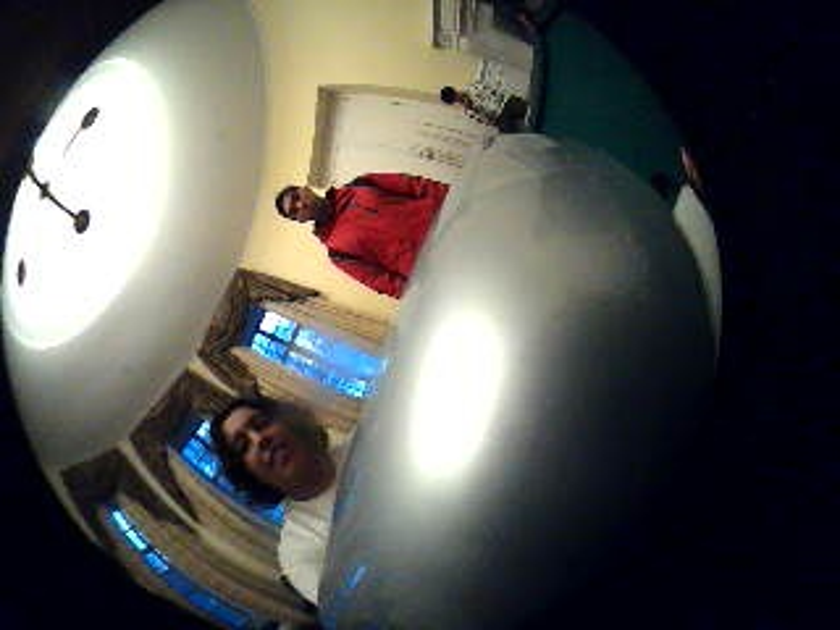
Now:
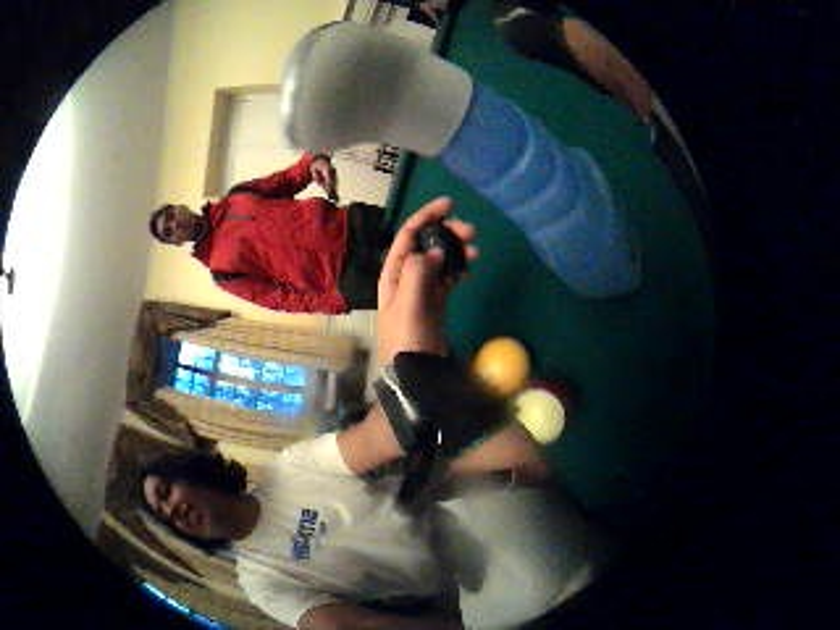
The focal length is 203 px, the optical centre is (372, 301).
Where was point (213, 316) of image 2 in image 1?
[303, 293]
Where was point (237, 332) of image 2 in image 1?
[323, 311]
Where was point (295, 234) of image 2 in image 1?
[410, 230]
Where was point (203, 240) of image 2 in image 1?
[325, 221]
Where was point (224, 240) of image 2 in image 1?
[345, 224]
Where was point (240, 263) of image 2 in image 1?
[357, 247]
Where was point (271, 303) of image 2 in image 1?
[378, 286]
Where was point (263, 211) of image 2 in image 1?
[384, 205]
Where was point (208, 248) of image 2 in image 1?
[330, 229]
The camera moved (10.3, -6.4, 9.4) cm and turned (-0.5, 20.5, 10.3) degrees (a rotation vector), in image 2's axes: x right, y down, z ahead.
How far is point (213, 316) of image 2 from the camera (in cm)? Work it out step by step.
In image 1: (303, 293)
Lens distortion: too large to triangulate
Depth by eye ≈ 201.7 cm
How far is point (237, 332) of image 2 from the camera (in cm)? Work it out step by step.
In image 1: (323, 311)
Lens distortion: too large to triangulate
Depth by eye ≈ 204.0 cm
